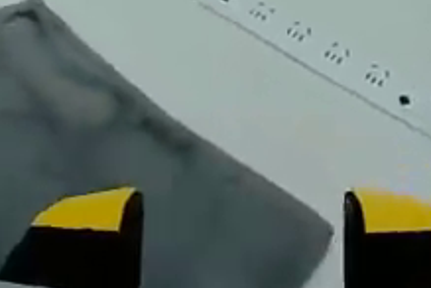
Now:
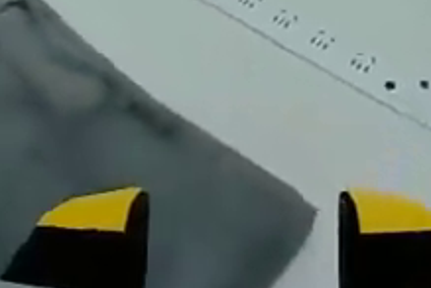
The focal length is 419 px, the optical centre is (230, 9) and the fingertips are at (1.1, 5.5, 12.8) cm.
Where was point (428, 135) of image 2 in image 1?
out of view
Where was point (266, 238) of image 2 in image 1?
[281, 259]
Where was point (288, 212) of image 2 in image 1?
[303, 230]
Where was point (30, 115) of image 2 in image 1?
[39, 129]
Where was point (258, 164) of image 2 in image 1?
[272, 181]
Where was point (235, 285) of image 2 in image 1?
out of view
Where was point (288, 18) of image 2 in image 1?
[302, 31]
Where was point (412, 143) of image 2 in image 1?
[424, 158]
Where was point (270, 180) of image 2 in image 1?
[284, 197]
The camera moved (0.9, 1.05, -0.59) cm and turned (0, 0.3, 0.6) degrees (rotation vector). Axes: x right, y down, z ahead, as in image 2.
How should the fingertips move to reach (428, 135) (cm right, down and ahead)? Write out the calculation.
Match in image 1: out of view, so can't triangulate
Depth by eye ≈ 28.6 cm
Right of the camera ≈ 15.2 cm
Down from the camera ≈ 9.7 cm
Offset = (right, down, depth) − fingertips = (15.2, 9.7, 28.6) − (1.1, 5.5, 12.8) = (14.1, 4.2, 15.8) cm
Between the fingers? no
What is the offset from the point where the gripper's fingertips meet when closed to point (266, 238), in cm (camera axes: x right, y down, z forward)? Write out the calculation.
Match in image 1: (281, 259)
Lens distortion: too large to triangulate
Depth by eye ≈ 22.4 cm
Right of the camera ≈ 2.2 cm
Down from the camera ≈ 13.8 cm
Offset = (right, down, depth) − fingertips = (2.2, 13.8, 22.4) − (1.1, 5.5, 12.8) = (1.1, 8.3, 9.6) cm
Between the fingers? no
